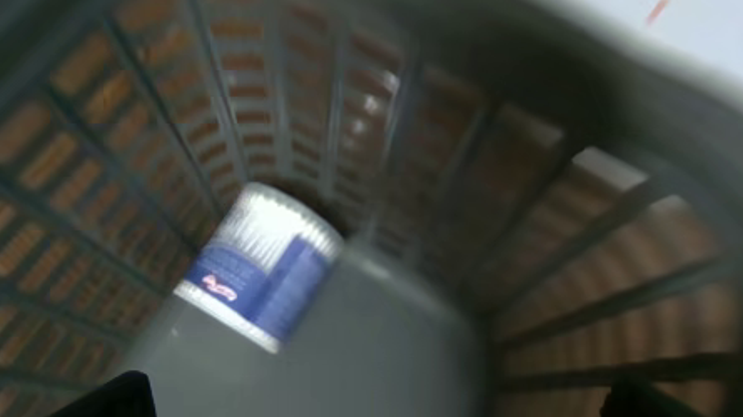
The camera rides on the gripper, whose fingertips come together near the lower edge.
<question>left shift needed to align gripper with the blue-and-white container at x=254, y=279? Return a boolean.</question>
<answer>True</answer>
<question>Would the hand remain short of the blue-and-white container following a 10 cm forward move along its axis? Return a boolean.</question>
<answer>True</answer>
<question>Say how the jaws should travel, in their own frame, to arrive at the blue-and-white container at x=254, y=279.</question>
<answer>Left: 7.1 cm, down: 10.7 cm and forward: 20.2 cm</answer>
